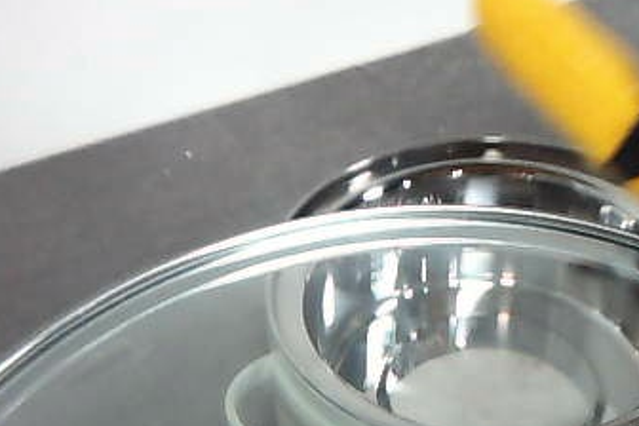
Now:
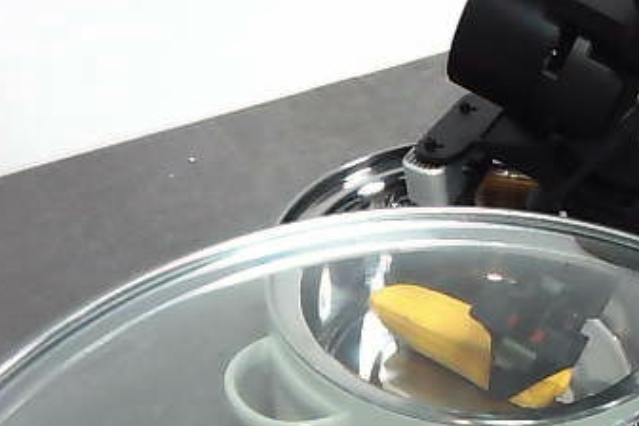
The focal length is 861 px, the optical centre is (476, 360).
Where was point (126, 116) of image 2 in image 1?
[119, 110]
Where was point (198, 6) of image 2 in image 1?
out of view
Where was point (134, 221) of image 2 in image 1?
[129, 221]
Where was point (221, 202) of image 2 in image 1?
[219, 200]
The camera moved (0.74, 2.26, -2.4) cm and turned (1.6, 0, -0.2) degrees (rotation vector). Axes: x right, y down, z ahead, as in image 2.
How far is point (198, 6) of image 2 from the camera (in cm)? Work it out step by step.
Match in image 1: out of view, so can't triangulate
Estimated depth ≈ 74.0 cm
